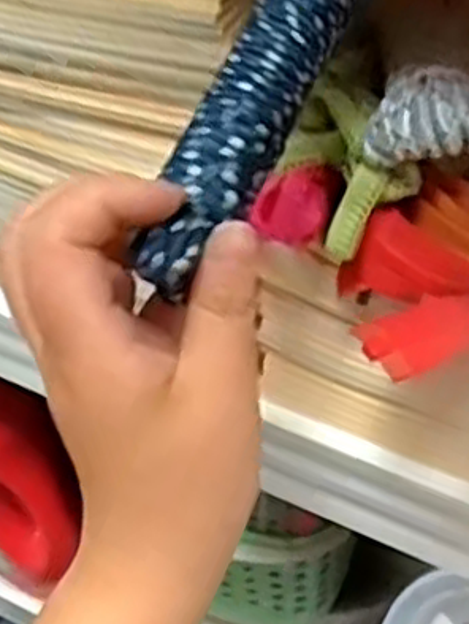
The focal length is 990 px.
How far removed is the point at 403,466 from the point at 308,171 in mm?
150

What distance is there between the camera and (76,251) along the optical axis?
282 millimetres

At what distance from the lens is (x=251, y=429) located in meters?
0.307

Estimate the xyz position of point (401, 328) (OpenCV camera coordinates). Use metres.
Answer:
(0.063, 0.006, 0.373)

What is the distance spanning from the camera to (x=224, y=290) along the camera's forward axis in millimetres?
306

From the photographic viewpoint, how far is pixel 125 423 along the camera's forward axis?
29.3 centimetres

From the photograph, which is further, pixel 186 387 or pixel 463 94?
pixel 463 94

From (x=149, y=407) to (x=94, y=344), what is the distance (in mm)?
25

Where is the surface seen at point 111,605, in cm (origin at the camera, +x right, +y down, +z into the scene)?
(-3.9, 9.2, 30.4)

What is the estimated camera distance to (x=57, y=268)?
280mm

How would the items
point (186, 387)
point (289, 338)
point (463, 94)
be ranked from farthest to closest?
point (289, 338), point (463, 94), point (186, 387)

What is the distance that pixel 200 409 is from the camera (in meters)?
0.298

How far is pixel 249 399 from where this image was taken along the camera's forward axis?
0.306 meters

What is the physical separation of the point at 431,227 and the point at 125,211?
13.6 cm

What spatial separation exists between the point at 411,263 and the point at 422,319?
2.3 centimetres

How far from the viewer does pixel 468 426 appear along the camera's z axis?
426 millimetres

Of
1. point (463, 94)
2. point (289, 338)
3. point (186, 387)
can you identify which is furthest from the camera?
point (289, 338)

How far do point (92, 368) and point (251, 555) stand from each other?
43.5 cm

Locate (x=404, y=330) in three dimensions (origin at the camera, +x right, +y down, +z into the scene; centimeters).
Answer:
(6.4, 0.7, 37.3)

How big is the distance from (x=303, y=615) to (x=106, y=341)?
1.817 ft

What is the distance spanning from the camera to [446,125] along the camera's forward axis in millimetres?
350
